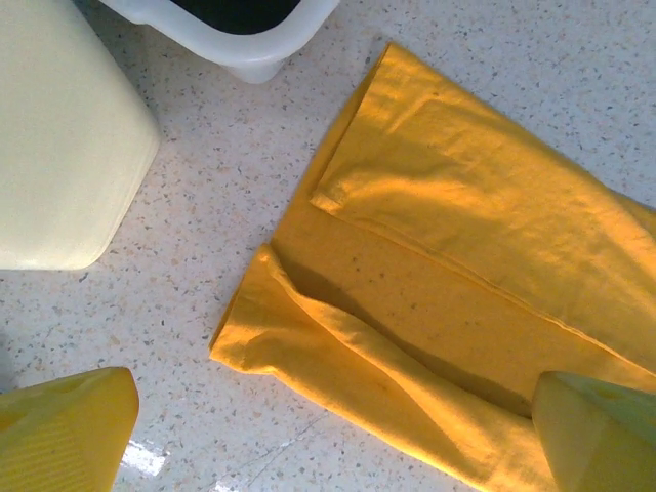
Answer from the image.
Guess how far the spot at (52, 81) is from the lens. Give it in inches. Around 5.9 inches.
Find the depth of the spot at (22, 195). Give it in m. About 0.164 metres from the camera.
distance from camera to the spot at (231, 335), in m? Estimated at 0.243 metres.
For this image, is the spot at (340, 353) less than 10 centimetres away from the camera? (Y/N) N
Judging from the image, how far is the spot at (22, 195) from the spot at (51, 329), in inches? ~4.8 inches
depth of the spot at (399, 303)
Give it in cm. Roughly 26.7 centimetres.
